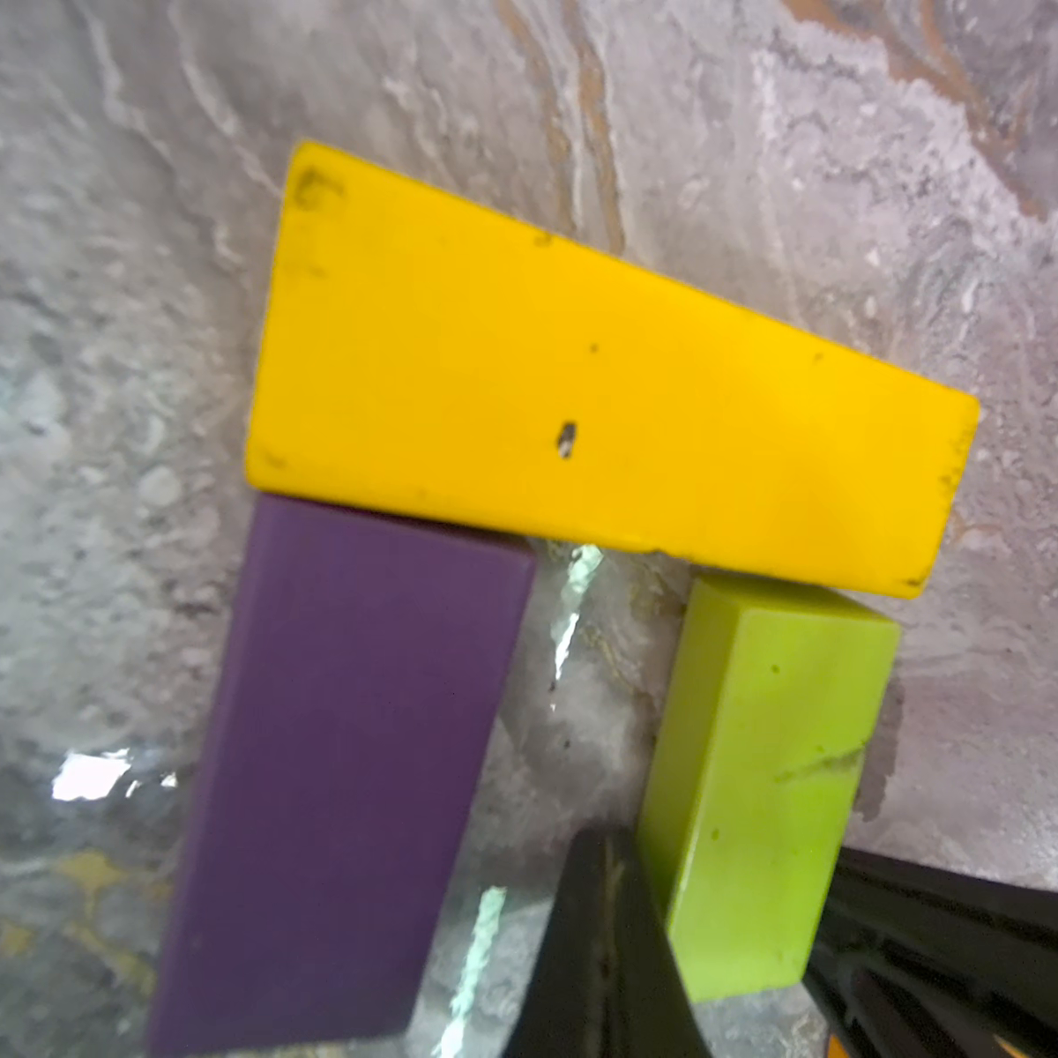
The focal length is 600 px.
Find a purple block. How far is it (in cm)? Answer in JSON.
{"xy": [378, 607], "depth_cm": 6.2}
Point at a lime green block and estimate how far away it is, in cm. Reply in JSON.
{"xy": [784, 655], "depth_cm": 8.3}
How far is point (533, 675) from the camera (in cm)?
8.6
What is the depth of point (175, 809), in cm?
7.3
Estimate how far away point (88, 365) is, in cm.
6.1
